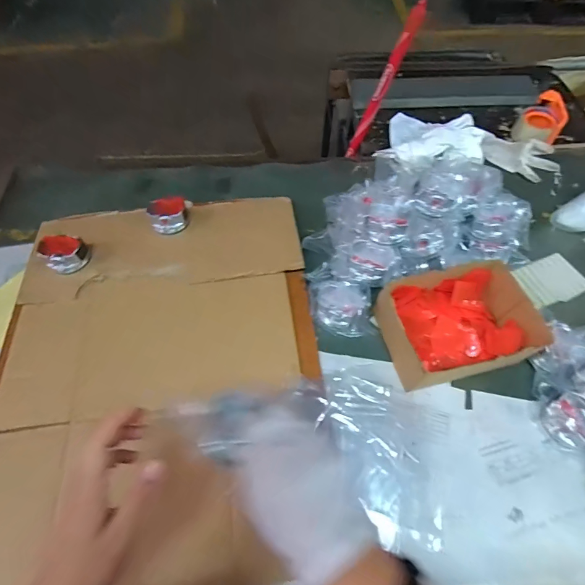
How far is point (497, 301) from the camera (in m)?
0.520
